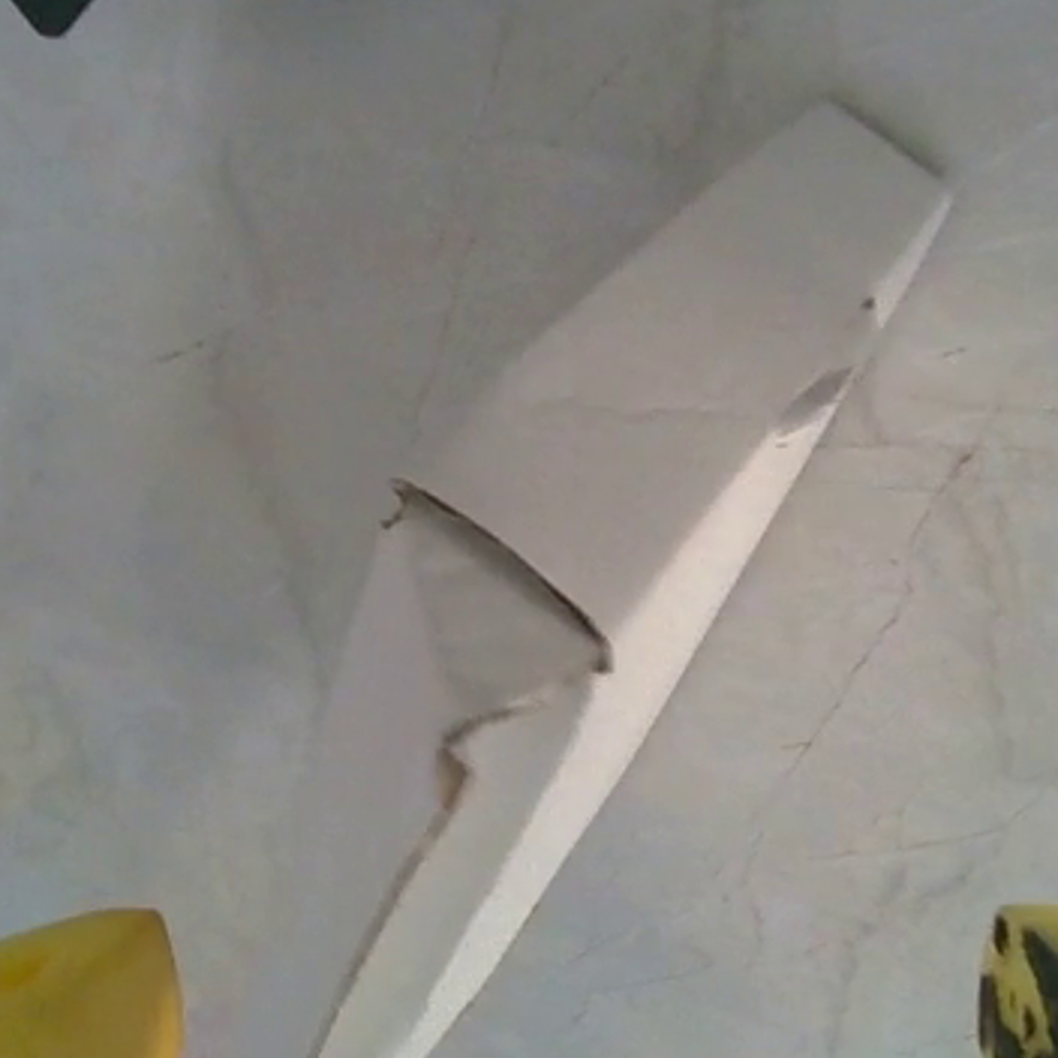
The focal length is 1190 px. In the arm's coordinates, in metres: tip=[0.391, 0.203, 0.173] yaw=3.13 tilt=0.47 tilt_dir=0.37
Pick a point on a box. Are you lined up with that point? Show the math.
Box: pixel (632, 491)
Where the gripper would land: (947, 238)
Offset right in the image ≈ -0.013 m
Offset up in the image ≈ 0.015 m (measured parallel to the ground, though from here the point appears below the landing spot)
Image right, in the arm's axes = (cos(yaw), sin(yaw)) = (cos(3.13), sin(3.13)) = (-1.000, 0.012)
Image up, in the arm's axes = (-sin(yaw), cos(yaw)) = (-0.012, -1.000)
Move = offset right × image right + offset up × image up = -0.013 × (-1.000, 0.012) + 0.015 × (-0.012, -1.000) = (0.013, -0.015) m
New position = tip + move = (0.391, 0.203) + (0.013, -0.015) = (0.404, 0.188) m
Length of the move = √(0.013² + (-0.015)²) = 0.01985 m
Lined up (within 0.02 m)? 0.01985 < 0.02, so yes
